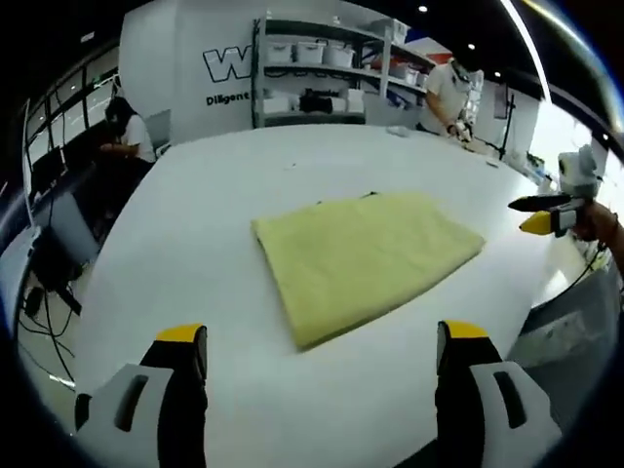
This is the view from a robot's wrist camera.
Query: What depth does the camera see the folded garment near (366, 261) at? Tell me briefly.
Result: Estimated at 0.272 metres.
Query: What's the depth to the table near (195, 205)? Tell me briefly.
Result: 0.367 metres or so.
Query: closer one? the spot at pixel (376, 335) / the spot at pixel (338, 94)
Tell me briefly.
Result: It looks like the spot at pixel (376, 335) is nearer.
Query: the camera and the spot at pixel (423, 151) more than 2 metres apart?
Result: No.
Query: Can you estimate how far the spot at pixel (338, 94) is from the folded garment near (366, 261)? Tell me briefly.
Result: Approximately 2.797 metres.
